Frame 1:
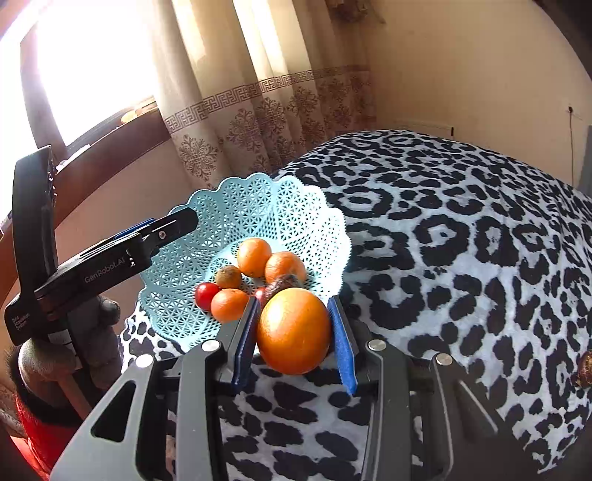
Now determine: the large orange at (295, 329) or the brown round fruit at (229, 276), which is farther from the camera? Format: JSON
{"value": "brown round fruit"}

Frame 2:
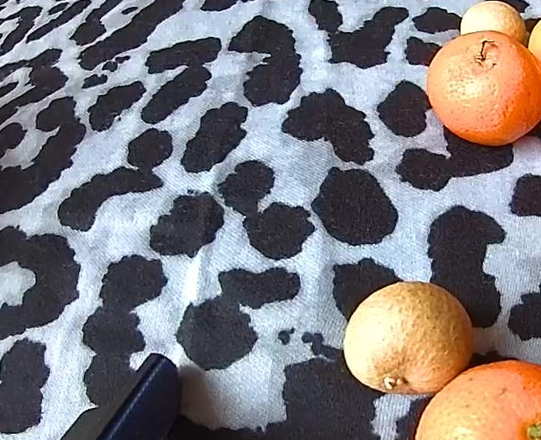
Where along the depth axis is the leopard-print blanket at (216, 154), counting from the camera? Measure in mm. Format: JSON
{"value_mm": 159}

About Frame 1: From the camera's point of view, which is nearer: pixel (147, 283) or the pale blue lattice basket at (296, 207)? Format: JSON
{"value": "pixel (147, 283)"}

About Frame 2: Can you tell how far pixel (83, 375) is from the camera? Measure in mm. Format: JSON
{"value_mm": 121}

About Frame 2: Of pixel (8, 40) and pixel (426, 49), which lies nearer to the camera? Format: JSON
{"value": "pixel (426, 49)"}

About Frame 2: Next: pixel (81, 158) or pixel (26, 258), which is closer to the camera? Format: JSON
{"value": "pixel (26, 258)"}

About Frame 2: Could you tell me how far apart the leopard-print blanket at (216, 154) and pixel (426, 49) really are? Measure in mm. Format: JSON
{"value_mm": 95}

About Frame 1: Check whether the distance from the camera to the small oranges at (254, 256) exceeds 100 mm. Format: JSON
{"value": true}

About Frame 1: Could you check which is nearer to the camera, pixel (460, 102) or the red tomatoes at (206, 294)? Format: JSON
{"value": "red tomatoes at (206, 294)"}

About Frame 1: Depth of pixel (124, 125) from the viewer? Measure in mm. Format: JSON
{"value_mm": 432}

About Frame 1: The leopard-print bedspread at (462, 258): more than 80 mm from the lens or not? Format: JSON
{"value": true}

